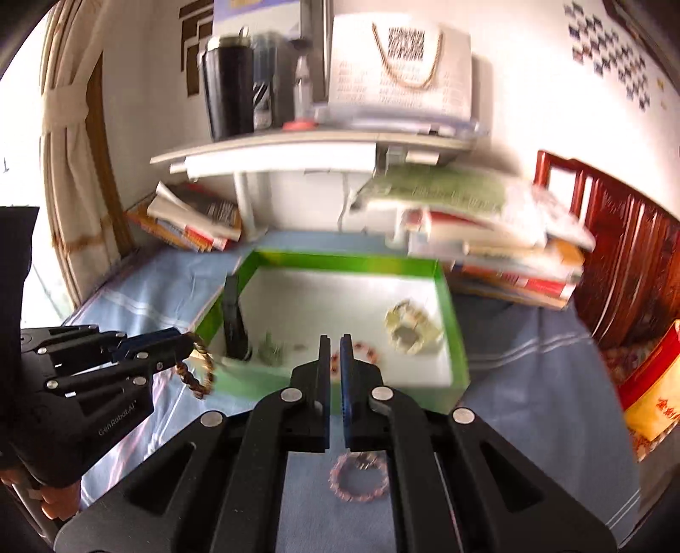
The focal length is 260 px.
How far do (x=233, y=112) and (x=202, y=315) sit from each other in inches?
10.46

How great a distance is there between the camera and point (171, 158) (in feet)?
0.943

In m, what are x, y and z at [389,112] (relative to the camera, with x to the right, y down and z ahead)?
(0.064, -0.200, 0.268)

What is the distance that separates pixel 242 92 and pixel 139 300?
1.315 ft

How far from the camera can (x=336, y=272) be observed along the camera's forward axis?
1.266 ft

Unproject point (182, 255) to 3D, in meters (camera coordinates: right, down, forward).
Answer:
(-0.343, -0.047, 0.510)

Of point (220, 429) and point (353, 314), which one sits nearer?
point (220, 429)

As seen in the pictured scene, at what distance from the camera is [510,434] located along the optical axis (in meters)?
0.198

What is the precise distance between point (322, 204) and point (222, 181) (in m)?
0.265

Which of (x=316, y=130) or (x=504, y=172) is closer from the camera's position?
(x=316, y=130)

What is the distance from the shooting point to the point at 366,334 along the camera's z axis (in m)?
0.335

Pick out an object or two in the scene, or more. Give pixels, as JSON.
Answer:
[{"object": "pink bead bracelet", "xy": [359, 477]}, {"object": "box", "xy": [340, 394]}]

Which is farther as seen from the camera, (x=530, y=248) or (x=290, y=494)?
(x=530, y=248)

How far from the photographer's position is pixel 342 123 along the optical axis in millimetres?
287

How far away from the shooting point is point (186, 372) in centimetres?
15.7

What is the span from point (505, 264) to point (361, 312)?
0.226 metres

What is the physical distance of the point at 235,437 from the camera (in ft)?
0.212

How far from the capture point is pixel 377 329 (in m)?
0.340
